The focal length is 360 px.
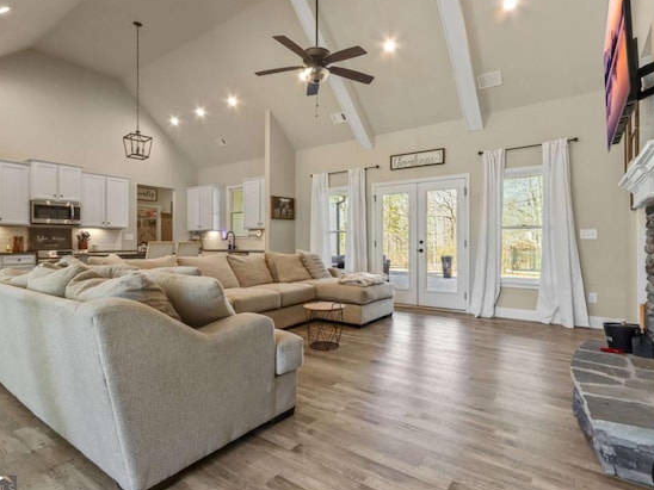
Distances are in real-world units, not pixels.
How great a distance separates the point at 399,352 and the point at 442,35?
415cm

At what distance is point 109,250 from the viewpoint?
24.7ft

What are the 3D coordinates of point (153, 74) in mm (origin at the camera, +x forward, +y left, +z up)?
(7354, 3537, 3474)

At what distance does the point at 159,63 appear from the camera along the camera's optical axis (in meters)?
7.08

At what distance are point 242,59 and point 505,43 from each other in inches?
162

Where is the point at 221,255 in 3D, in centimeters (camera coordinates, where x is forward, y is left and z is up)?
(495, 145, -15)

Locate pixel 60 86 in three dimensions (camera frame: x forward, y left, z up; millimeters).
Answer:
(6855, 5081, 3023)

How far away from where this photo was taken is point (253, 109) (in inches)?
285

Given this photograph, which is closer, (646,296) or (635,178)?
(635,178)

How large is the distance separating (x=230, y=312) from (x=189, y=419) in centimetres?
64

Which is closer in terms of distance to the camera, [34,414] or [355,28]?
[34,414]

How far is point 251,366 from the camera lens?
1.99 meters

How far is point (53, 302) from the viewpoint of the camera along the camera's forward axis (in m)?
1.61

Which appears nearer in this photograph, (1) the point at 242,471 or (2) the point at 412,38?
(1) the point at 242,471

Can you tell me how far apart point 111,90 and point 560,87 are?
8.25 meters

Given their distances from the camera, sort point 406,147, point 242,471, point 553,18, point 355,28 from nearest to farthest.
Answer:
point 242,471
point 553,18
point 355,28
point 406,147

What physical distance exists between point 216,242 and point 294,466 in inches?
300

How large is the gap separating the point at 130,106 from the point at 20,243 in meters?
3.64

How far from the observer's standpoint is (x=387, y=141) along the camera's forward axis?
256 inches

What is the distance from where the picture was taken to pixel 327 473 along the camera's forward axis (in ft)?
5.67

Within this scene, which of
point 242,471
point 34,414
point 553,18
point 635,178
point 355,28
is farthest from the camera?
point 355,28

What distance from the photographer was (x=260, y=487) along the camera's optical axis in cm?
163

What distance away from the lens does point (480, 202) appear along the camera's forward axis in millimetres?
5581
